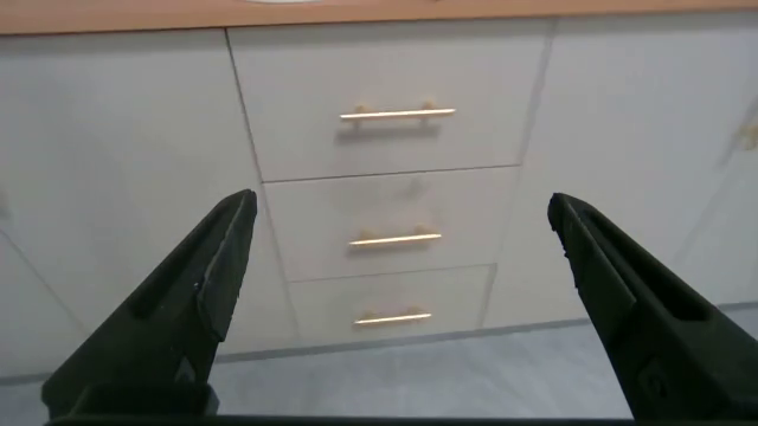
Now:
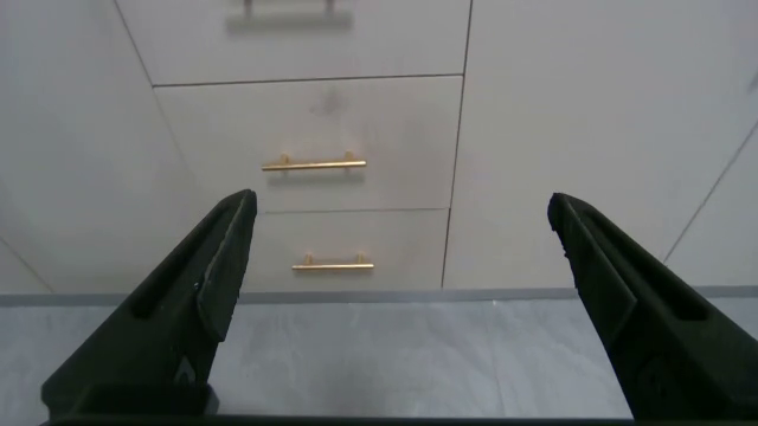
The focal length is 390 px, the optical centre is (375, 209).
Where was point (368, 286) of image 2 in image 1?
[417, 333]
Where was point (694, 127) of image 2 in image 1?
[678, 193]
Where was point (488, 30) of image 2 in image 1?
[542, 136]
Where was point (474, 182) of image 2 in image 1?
[517, 242]
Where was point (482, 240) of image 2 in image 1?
[517, 286]
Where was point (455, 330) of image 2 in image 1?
[497, 364]
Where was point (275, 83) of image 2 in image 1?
[375, 178]
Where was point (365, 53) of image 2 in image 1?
[450, 155]
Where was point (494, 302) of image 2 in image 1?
[523, 335]
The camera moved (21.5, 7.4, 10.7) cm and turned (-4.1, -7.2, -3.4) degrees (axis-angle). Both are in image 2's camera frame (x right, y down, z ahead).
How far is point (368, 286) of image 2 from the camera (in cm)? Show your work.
Match in image 1: (417, 333)
Lens distortion: small
With the camera's turn undone = (417, 333) rotated by (4.1, 7.2, 3.4) degrees = (459, 309)
Disparity in x = 459 - 368 = 91 px
Pixels from centre = 459 - 375 = 84 px
Depth = (focal length * move right - pixels from centre * move ahead) / disparity = (390 * 21.5 - 84 * 10.7) / 91 = (8385 - 898.8) / 91 = 7486.2 / 91 = 82.3 cm
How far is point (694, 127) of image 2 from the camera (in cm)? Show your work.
Match in image 1: (678, 193)
Lens distortion: small
With the camera's turn undone = (678, 193) rotated by (4.1, 7.2, 3.4) degrees = (769, 183)
Disparity in x = 769 - 694 = 75 px
Pixels from centre = 769 - 375 = 394 px
Depth = (focal length * move right - pixels from centre * move ahead) / disparity = (390 * 21.5 - 394 * 10.7) / 75 = (8385 - 4215.8) / 75 = 4169.2 / 75 = 55.6 cm
